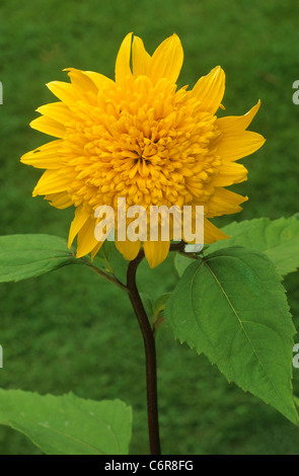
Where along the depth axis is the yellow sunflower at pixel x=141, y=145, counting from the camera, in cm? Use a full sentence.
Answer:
Looking through the camera, the yellow sunflower at pixel x=141, y=145 is about 36.4cm away.
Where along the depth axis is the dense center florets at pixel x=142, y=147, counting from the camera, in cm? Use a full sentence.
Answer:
Looking through the camera, the dense center florets at pixel x=142, y=147 is about 36.4cm away.
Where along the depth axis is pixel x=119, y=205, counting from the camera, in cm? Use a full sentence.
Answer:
Looking through the camera, pixel x=119, y=205 is about 36.2cm away.
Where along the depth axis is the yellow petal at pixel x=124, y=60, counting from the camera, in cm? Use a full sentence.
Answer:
Looking through the camera, the yellow petal at pixel x=124, y=60 is about 37.5cm away.
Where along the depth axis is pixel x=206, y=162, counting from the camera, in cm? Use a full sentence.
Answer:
Looking through the camera, pixel x=206, y=162 is about 36.5cm away.
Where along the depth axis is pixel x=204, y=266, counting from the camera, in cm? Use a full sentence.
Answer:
Looking through the camera, pixel x=204, y=266 is about 39.8cm away.
